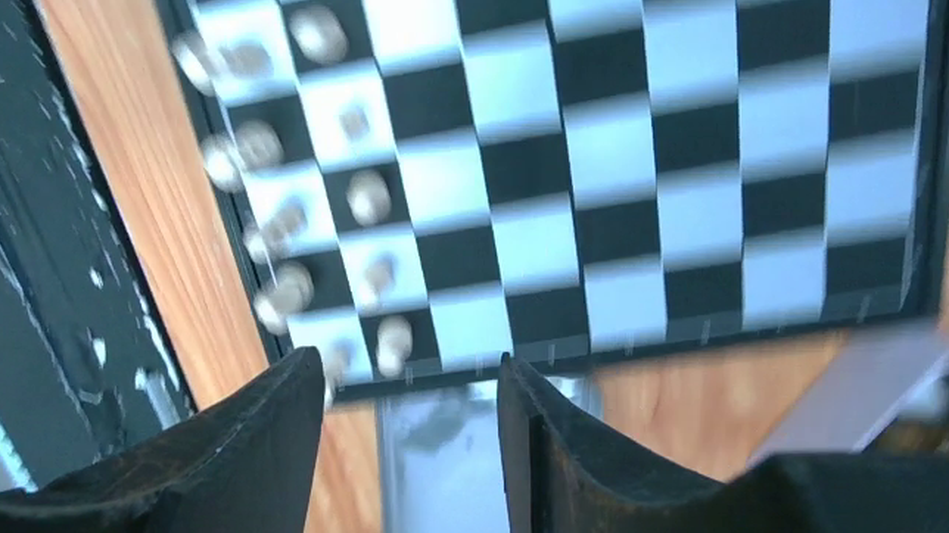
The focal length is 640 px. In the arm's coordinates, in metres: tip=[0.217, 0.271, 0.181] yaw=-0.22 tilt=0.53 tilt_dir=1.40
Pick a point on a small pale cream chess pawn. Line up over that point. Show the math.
Small pale cream chess pawn: at (285, 298)
Spot straight below the gripper: (432, 217)
Offset right in the image: about -0.065 m
Offset up in the image: about -0.031 m
Image right, in the arm's axes = (cos(yaw), sin(yaw)) = (cos(-0.22), sin(-0.22)) = (0.976, -0.218)
Image up, in the arm's axes = (-sin(yaw), cos(yaw)) = (0.218, 0.976)
Move = offset right * image right + offset up * image up = -0.065 * (0.976, -0.218) + (-0.031) * (0.218, 0.976) = (-0.070, -0.016) m
Target = tip + move = (0.217, 0.271) + (-0.070, -0.016) = (0.147, 0.255) m
Length of the move = sqrt((-0.070)^2 + (-0.016)^2) = 0.072 m
Lined up before the move (within 0.02 m)? 0.072 >= 0.02, so no
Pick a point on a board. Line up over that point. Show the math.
Board: at (653, 115)
Spot straight below the gripper: (432, 217)
Offset right in the image: about 0.094 m
Offset up in the image: about 0.044 m
Image right, in the arm's axes = (cos(yaw), sin(yaw)) = (cos(-0.22), sin(-0.22)) = (0.976, -0.218)
Image up, in the arm's axes = (-sin(yaw), cos(yaw)) = (0.218, 0.976)
Move = offset right * image right + offset up * image up = 0.094 * (0.976, -0.218) + 0.044 * (0.218, 0.976) = (0.101, 0.022) m
Target = tip + move = (0.217, 0.271) + (0.101, 0.022) = (0.318, 0.293) m
Length of the move = sqrt(0.101^2 + 0.022^2) = 0.103 m
Lined up before the move (within 0.02 m)? 0.103 >= 0.02, so no
